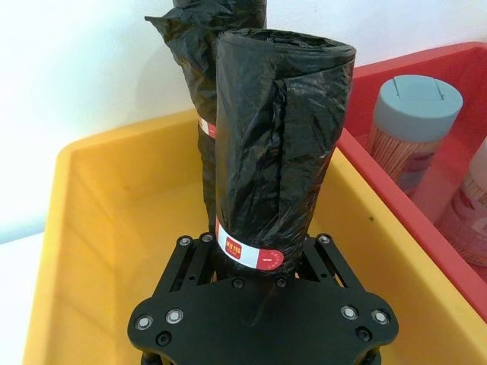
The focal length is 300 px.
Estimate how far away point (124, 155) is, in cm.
23.2
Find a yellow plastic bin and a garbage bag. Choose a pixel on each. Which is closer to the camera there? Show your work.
Yellow plastic bin: pixel (125, 198), depth ≈ 25.8 cm
Garbage bag: pixel (284, 81), depth ≈ 8.1 cm
Compare the depths: 8.1 < 25.8
Closer: garbage bag
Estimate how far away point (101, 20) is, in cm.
17.7
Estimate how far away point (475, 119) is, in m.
0.276
